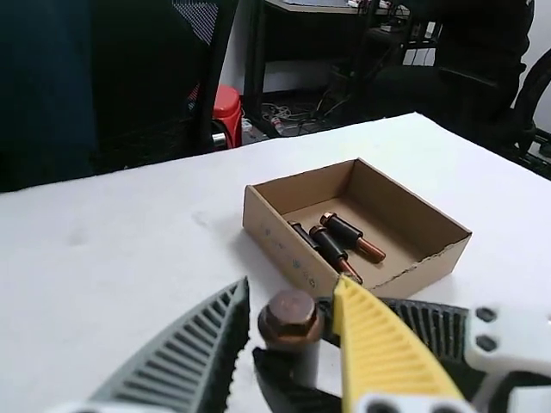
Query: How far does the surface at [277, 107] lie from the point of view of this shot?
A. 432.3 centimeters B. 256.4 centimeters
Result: B
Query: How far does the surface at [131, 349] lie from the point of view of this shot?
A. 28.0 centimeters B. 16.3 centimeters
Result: A
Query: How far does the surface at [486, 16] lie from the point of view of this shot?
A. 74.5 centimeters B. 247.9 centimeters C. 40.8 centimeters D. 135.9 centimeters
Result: D
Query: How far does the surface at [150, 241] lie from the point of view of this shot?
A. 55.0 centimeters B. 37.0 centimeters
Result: B
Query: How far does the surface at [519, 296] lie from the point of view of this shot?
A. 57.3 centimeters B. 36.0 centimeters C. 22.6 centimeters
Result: B
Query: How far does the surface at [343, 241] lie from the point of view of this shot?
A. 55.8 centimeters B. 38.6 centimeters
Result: B
